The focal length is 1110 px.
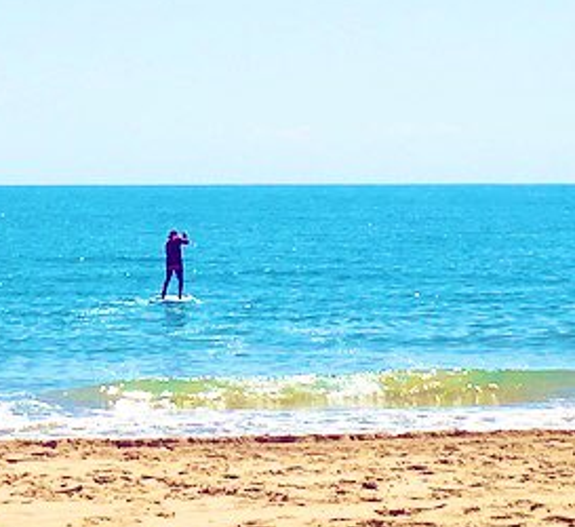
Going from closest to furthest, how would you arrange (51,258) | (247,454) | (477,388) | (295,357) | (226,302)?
(247,454)
(477,388)
(295,357)
(226,302)
(51,258)

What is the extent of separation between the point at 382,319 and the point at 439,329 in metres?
2.50

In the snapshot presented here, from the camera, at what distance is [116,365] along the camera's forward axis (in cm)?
2184

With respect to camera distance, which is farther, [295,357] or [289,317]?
[289,317]

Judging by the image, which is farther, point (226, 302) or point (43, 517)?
point (226, 302)

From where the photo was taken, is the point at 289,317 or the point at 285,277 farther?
the point at 285,277

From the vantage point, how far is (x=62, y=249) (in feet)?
212

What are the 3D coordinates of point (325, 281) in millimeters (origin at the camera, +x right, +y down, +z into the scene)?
(1450, 678, 44409)

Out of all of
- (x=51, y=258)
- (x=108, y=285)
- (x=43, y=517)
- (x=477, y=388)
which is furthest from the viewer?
(x=51, y=258)

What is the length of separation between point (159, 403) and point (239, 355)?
606cm

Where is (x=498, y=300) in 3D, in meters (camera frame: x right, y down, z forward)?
(6.71, 1.13, 36.90)

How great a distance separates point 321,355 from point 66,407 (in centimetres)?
827

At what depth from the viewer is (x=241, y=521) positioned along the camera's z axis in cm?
854

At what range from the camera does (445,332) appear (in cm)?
2865

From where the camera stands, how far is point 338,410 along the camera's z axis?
17.6 metres

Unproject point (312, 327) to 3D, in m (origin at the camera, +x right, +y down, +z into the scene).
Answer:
(0.63, 1.65, 29.53)

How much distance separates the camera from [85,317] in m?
30.5

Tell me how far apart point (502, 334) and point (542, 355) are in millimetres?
3960

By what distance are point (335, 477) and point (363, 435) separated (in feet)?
11.1

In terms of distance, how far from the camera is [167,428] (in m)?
15.3

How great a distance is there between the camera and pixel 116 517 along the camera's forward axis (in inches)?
340

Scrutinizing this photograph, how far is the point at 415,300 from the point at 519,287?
6664mm

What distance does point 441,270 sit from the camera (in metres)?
49.7
